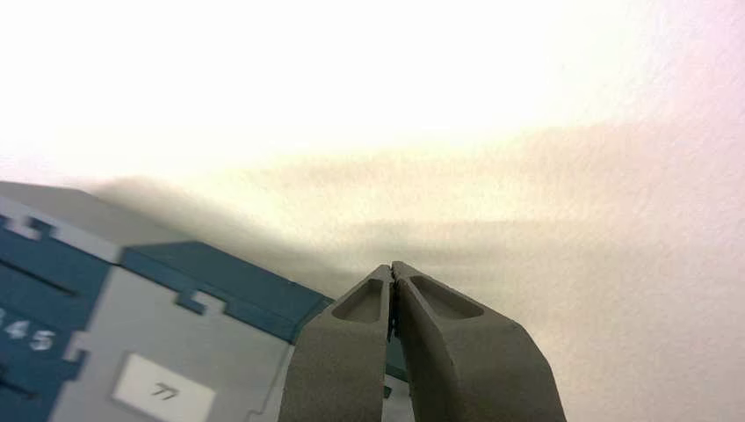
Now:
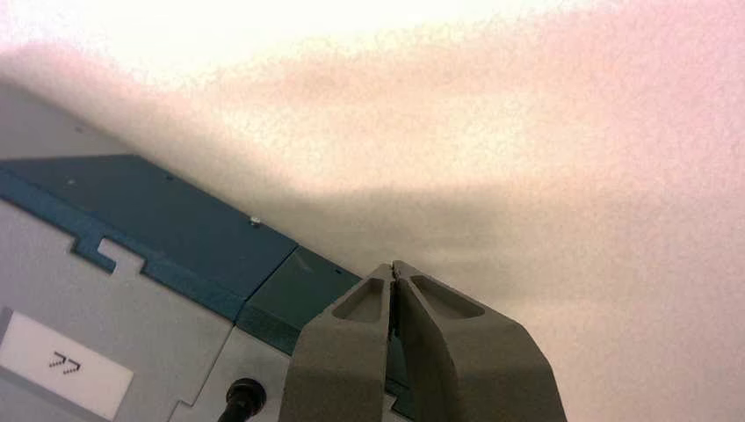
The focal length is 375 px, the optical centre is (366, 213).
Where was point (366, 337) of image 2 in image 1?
on the gripper
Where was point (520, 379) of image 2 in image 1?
on the gripper
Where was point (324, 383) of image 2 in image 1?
on the gripper
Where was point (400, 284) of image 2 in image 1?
on the gripper
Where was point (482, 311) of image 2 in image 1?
on the gripper
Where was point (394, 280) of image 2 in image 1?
on the gripper
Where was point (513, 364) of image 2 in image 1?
on the gripper
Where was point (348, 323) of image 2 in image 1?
on the gripper
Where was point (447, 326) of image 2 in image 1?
on the gripper
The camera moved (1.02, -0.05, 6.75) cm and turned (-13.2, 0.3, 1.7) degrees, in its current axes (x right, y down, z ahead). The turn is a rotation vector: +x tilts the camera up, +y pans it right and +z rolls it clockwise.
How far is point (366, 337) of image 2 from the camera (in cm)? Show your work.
In image 1: it moves with the camera, so can't triangulate
Depth by eye ≈ 7.9 cm
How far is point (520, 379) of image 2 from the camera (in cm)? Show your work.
In image 1: it moves with the camera, so can't triangulate
Depth by eye ≈ 7.0 cm
